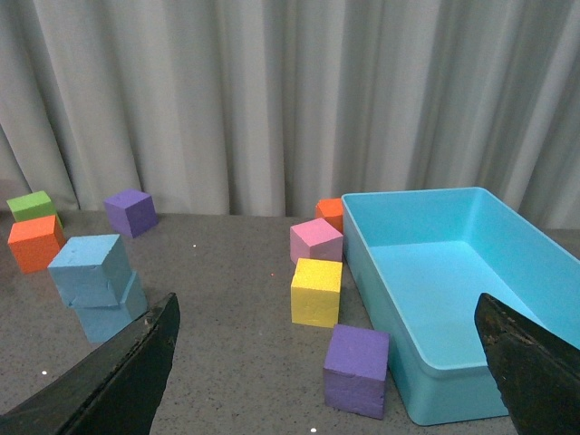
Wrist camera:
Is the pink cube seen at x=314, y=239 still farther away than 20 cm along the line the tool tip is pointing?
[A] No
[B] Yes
B
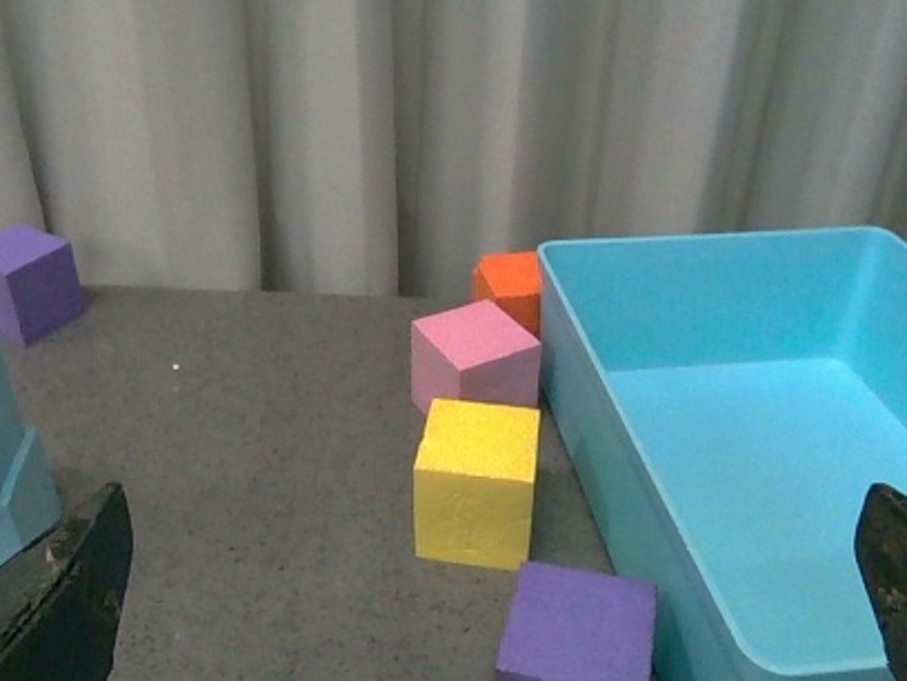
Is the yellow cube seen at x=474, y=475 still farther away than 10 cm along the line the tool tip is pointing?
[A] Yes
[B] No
A
